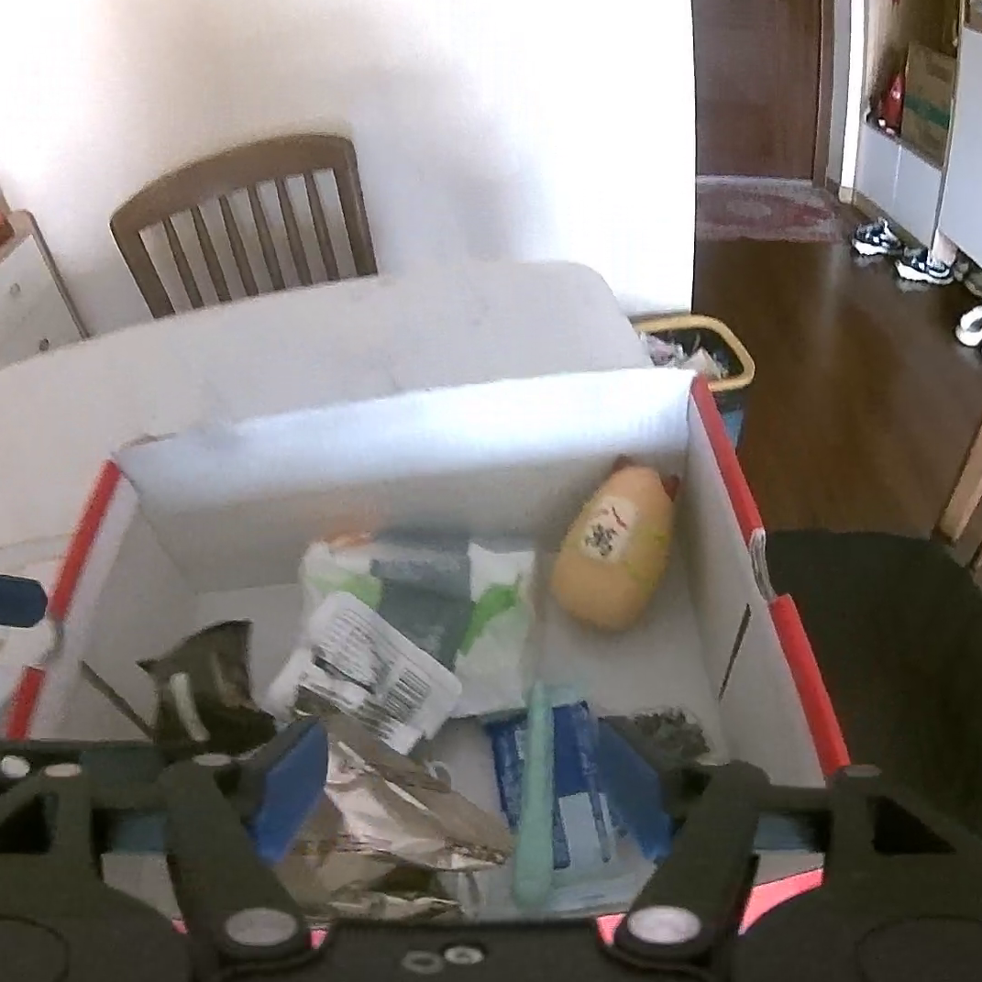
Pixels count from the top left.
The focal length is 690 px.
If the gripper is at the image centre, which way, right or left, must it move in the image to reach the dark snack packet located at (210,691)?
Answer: Left
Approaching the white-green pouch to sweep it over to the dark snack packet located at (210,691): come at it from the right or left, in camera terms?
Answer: Right
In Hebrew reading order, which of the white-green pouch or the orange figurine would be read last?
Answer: The white-green pouch
